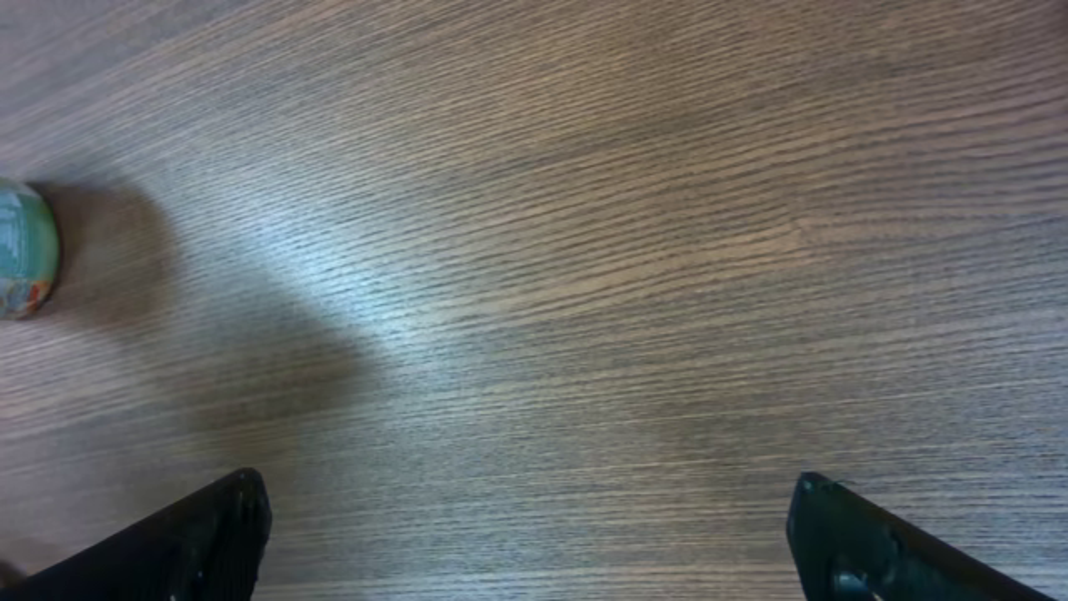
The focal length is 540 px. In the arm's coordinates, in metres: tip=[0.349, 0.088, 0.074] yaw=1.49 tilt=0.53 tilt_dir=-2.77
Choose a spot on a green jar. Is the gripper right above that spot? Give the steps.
Green jar: pixel (27, 224)
Going straight down, the gripper lands at: (594, 416)
Gap right in the image ~ -0.247 m
Gap up in the image ~ 0.071 m
Image right, in the arm's axes = (cos(yaw), sin(yaw)) = (cos(1.49), sin(1.49)) = (0.081, 0.997)
Image up, in the arm's axes = (-sin(yaw), cos(yaw)) = (-0.997, 0.081)
Move = gap right * image right + gap up * image up = -0.247 * (0.081, 0.997) + 0.071 * (-0.997, 0.081) = (-0.091, -0.241) m
New position = tip + move = (0.349, 0.088) + (-0.091, -0.241) = (0.258, -0.153) m
Length of the move = sqrt((-0.091)**2 + (-0.241)**2) = 0.258 m
Lined up (within 0.02 m)? 0.258 >= 0.02, so no
